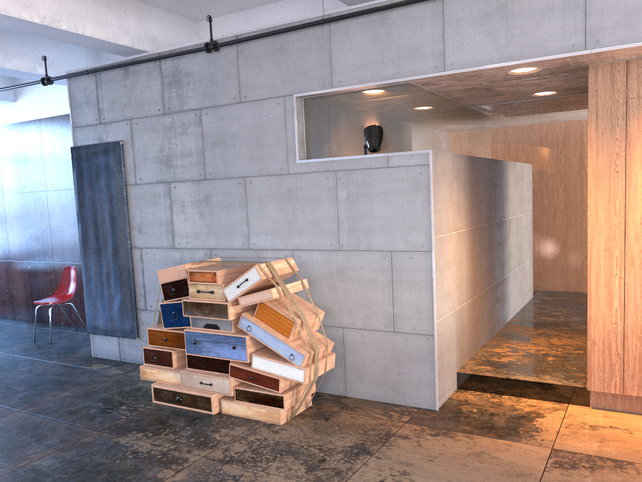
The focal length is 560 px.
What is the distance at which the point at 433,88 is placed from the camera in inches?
193

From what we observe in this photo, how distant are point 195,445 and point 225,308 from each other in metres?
1.08

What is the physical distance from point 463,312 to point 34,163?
699 cm

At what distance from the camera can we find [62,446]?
167 inches

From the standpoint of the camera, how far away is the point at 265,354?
4567 mm

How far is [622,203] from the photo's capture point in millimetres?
4228

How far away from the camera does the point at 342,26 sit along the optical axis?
15.3 feet

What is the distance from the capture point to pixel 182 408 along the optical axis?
16.2 ft

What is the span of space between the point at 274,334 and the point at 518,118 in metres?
4.68

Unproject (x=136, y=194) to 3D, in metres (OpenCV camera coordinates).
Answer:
(-2.28, -0.64, 6.06)

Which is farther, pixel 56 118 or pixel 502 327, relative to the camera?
pixel 56 118

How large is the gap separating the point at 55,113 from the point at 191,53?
13.0 feet

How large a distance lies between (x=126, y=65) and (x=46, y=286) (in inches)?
179

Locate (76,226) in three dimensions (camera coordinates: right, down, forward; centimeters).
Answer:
(-395, -40, 819)

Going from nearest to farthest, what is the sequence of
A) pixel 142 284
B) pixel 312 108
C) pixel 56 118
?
pixel 312 108 < pixel 142 284 < pixel 56 118

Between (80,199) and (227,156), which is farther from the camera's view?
(80,199)

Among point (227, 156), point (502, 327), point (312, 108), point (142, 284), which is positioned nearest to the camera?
point (312, 108)

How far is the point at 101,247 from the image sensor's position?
6.38 metres

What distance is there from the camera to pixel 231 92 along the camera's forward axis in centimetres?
529

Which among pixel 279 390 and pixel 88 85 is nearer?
pixel 279 390

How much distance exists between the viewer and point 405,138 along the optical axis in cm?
461

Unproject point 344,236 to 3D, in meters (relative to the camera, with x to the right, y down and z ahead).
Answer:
(0.00, -0.14, 4.87)

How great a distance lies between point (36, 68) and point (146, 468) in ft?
17.7
